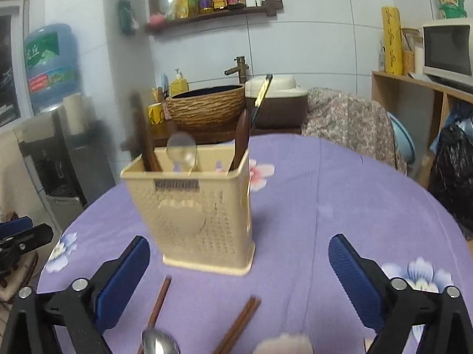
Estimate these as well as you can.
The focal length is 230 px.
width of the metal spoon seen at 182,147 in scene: 4.6 cm
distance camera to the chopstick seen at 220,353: 17.8 cm
